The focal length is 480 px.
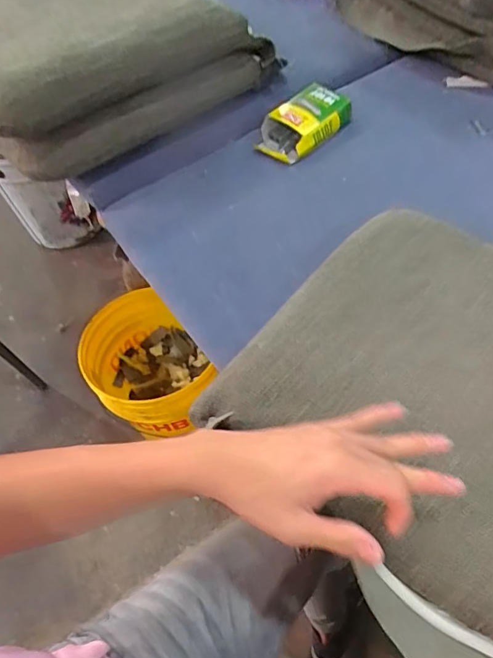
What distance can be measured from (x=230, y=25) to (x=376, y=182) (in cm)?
27.2

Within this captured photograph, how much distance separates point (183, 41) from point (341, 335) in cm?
44.4

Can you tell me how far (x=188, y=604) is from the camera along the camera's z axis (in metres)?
0.48

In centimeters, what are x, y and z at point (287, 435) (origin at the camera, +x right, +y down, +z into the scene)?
(3.2, 8.1, 34.4)

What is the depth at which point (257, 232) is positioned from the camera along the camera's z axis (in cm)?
68.5

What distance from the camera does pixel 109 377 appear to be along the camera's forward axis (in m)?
1.22

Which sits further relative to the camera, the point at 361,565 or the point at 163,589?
the point at 163,589

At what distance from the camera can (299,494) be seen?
0.31 meters

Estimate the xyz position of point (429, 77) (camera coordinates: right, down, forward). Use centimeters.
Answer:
(30.4, -39.0, 83.0)

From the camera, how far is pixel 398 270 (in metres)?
0.52

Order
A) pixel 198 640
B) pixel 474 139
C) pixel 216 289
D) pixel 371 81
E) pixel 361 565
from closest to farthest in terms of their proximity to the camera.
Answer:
pixel 361 565, pixel 198 640, pixel 216 289, pixel 474 139, pixel 371 81

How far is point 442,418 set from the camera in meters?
0.41

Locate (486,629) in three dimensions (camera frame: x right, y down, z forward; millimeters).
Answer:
(193, 242, 321)

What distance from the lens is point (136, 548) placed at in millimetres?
1159

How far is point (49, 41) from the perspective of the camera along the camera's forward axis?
2.295ft

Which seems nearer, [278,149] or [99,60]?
[99,60]

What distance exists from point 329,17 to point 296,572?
2.855ft

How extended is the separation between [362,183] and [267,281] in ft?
0.67

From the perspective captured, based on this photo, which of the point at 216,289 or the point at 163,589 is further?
the point at 216,289

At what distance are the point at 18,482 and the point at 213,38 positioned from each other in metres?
0.61

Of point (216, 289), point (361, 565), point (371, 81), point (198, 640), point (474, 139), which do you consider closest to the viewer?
point (361, 565)

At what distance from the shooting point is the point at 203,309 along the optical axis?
652 millimetres

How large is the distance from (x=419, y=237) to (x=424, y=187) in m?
0.18
